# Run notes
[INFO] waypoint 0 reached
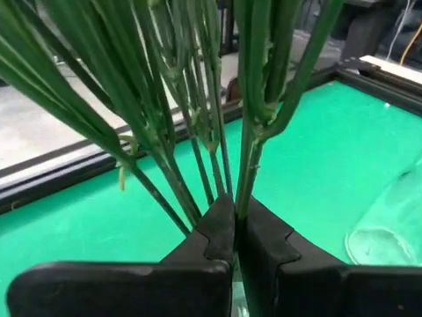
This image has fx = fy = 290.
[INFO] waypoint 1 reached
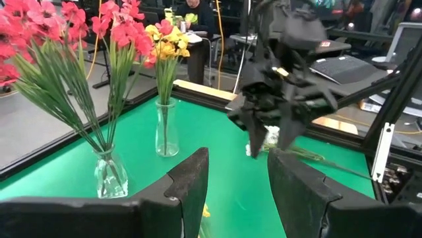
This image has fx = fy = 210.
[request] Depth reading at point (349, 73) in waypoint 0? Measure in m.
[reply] 0.510 meters.
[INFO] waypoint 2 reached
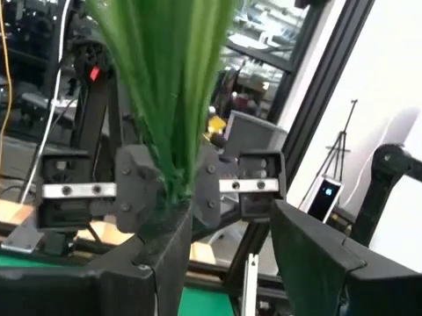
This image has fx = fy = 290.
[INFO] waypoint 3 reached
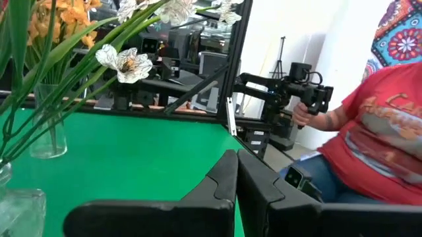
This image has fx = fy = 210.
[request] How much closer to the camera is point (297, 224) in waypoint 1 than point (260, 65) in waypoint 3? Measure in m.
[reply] 3.403 meters.
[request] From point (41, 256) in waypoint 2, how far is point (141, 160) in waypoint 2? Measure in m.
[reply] 0.453 meters.
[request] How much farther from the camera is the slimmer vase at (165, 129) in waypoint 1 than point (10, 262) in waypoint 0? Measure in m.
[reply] 0.280 meters.
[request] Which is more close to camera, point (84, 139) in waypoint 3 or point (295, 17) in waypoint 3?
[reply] Point (84, 139) in waypoint 3.
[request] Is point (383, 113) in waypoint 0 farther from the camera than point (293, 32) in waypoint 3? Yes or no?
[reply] No.
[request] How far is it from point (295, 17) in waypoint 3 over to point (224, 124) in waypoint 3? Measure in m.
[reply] 3.065 meters.
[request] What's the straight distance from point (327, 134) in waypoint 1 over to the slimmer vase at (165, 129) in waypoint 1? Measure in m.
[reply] 0.491 meters.
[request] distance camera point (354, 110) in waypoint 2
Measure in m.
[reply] 3.191 meters.
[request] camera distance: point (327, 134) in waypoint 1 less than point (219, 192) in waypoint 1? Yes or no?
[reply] No.
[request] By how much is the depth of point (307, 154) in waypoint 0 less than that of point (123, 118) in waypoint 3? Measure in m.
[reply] 0.340 meters.
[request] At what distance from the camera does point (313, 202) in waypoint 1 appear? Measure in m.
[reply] 0.061 meters.
